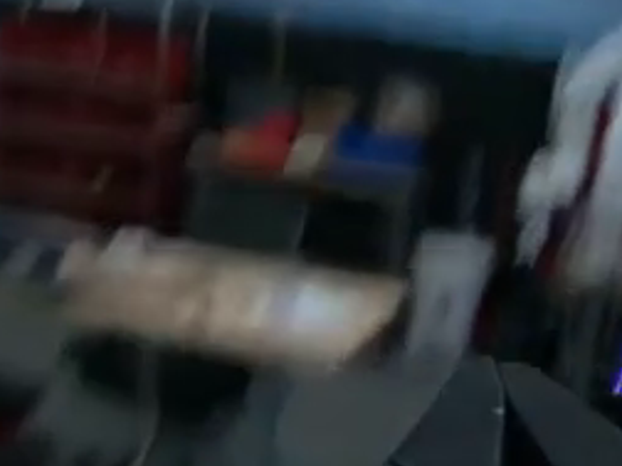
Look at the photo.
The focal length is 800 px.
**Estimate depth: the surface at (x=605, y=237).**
approximately 2.06 m

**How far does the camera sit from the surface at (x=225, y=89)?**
approximately 4.62 m

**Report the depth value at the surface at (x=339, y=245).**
approximately 4.59 m

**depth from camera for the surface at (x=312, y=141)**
approximately 4.58 m

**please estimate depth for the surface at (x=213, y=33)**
approximately 4.60 m

